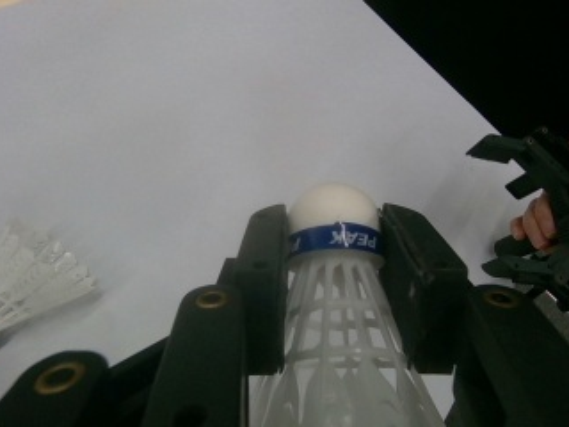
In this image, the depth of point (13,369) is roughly 23.9 cm.
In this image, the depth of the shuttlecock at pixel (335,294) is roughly 9.2 cm.
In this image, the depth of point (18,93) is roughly 30.1 cm.
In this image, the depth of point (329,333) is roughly 8.3 cm.
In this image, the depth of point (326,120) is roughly 39.0 cm.
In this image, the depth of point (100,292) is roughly 27.0 cm.
